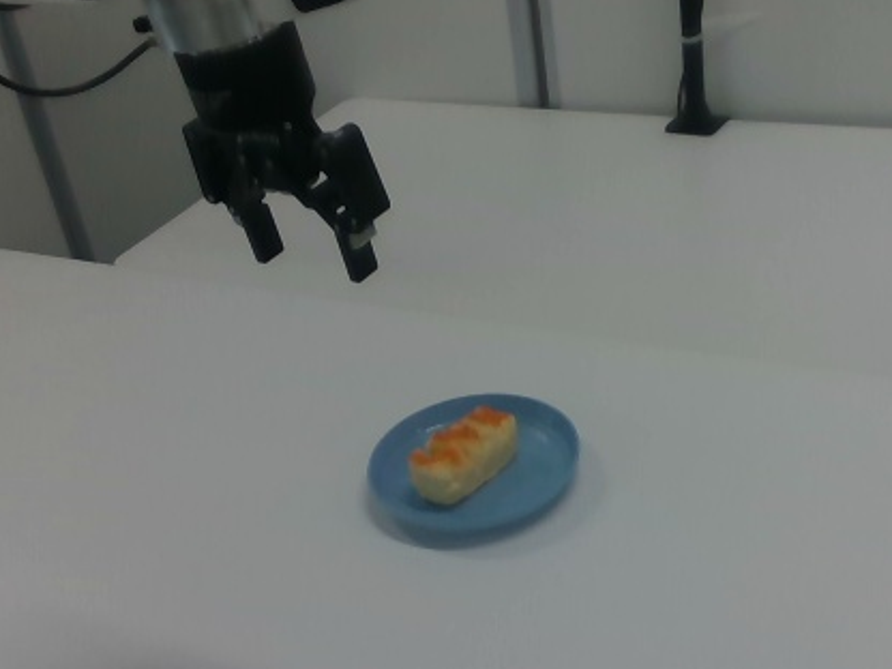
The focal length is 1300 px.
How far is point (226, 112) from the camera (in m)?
0.779
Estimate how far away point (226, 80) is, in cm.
76.7
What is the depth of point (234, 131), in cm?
78.6
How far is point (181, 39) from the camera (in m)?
0.751
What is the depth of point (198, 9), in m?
0.737
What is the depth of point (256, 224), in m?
0.888
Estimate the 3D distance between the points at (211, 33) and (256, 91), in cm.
4.4
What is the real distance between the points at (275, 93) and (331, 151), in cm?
4.8
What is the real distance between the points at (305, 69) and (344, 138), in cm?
5.2
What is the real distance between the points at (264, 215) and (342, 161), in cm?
12.8
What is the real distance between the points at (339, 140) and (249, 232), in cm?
13.4
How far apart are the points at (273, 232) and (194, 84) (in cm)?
14.4
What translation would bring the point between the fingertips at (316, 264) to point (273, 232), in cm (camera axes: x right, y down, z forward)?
-3.3, -2.4, 2.2
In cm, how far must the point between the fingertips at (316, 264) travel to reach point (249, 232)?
5.2
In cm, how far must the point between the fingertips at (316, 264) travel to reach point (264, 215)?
5.3
